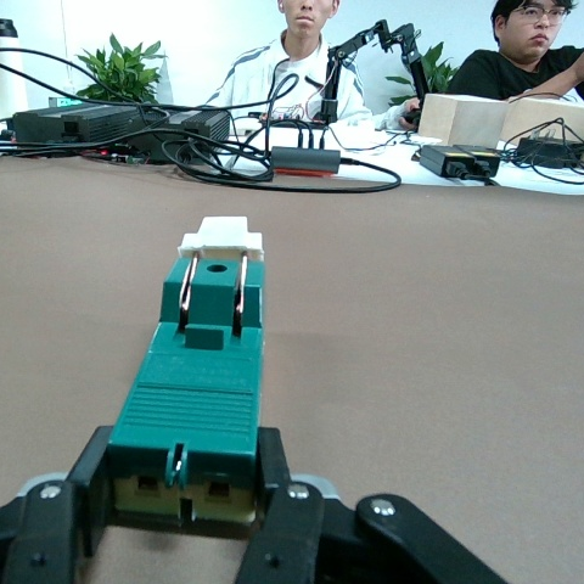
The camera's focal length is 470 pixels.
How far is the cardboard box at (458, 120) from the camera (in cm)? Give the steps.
Actual span ≈ 17.0 cm
Endpoints: (421, 116), (503, 125)
Span in the image = √((503 − 421)² + (125 − 116)²) = 82 px
Distance from the camera = focal length × actual span ÷ span in the image = 470 × 17.0 ÷ 82 = 97.4 cm
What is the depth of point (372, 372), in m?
0.218
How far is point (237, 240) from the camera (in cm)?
21.5
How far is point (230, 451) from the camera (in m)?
0.130
